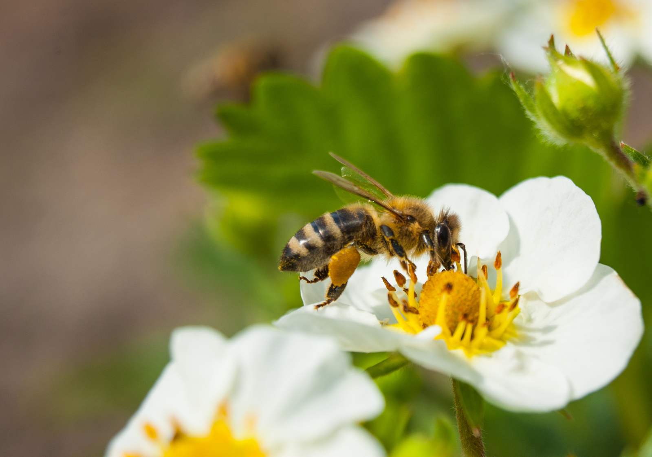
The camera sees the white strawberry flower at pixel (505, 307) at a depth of 7.3 centimetres.
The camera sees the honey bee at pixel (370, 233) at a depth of 8.3 centimetres.
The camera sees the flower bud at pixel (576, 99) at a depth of 7.0 centimetres.
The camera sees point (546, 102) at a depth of 7.0 centimetres.
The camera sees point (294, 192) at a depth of 9.9 centimetres.
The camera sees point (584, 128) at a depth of 7.1 centimetres.
